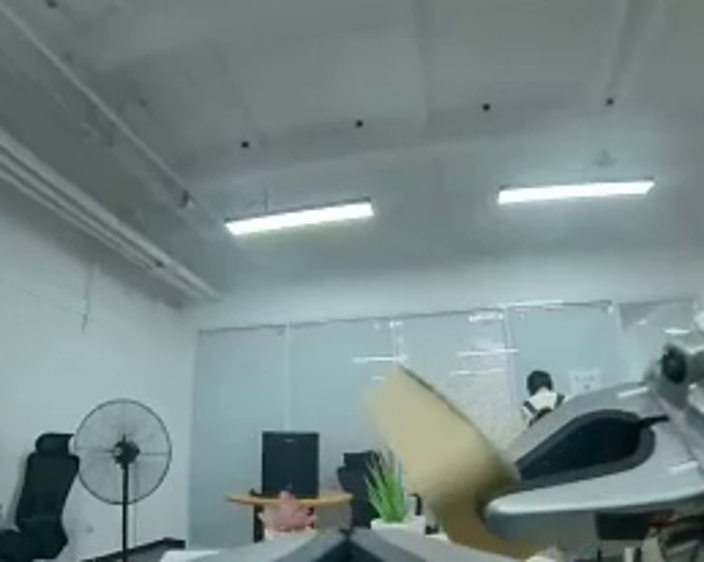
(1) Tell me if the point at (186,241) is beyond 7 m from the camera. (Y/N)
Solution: N
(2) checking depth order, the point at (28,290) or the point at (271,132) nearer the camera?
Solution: The point at (28,290)
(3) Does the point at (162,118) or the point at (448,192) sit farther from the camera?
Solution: The point at (448,192)
